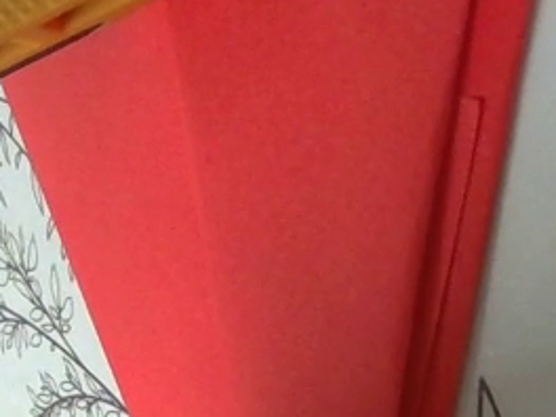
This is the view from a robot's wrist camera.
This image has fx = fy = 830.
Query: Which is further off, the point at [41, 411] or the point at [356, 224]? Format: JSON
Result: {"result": "point at [41, 411]"}
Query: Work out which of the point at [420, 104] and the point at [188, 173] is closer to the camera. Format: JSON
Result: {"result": "point at [420, 104]"}
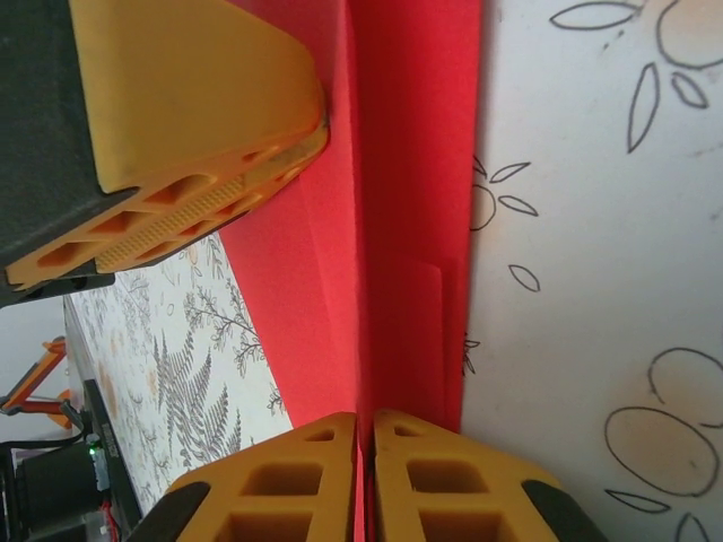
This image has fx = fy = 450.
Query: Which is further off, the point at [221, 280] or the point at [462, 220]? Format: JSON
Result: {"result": "point at [221, 280]"}
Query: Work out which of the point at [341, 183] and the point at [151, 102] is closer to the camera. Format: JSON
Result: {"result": "point at [151, 102]"}
